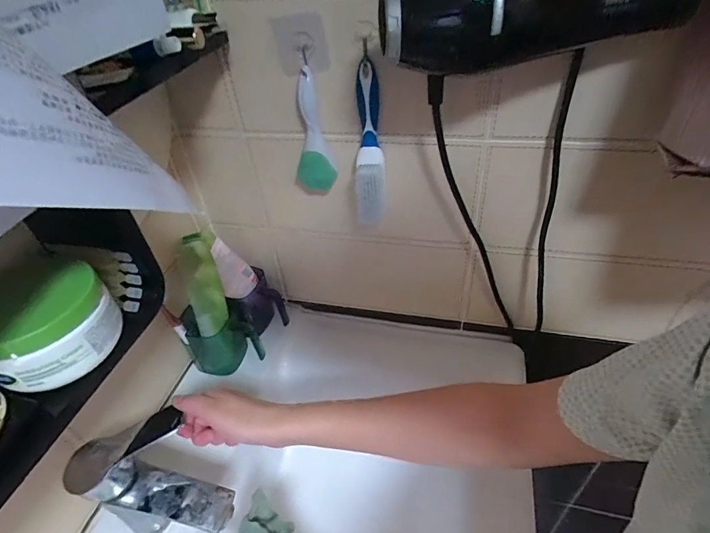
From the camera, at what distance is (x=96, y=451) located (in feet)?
1.291

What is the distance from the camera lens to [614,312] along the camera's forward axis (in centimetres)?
57.9

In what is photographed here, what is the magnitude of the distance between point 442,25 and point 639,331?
0.516 meters

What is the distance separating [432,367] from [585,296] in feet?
0.811

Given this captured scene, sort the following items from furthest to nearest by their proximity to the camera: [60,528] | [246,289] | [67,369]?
[246,289] → [60,528] → [67,369]

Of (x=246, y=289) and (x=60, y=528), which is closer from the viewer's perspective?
(x=60, y=528)

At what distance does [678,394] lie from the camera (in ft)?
0.772

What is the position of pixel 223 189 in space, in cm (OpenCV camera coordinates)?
(-19.0, -11.2, 60.1)

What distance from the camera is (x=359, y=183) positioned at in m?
0.499

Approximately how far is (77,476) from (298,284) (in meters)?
0.393

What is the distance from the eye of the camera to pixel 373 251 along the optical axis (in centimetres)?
61.3

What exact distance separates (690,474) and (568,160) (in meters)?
0.316

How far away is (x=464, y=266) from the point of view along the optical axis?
58.9 cm

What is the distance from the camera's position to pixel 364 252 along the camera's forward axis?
0.617m

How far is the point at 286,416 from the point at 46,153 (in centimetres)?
28.7

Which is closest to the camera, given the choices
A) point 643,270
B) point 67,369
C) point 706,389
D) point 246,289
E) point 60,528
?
point 706,389

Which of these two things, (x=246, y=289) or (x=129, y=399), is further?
(x=246, y=289)

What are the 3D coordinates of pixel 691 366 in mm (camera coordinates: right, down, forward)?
(187, 55, 229)

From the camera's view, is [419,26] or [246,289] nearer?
[419,26]

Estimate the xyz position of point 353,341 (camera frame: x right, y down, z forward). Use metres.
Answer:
(-0.003, 0.126, 0.696)

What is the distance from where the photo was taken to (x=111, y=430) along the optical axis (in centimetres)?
52.7

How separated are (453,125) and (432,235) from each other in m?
0.158

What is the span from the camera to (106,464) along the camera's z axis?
0.387 meters
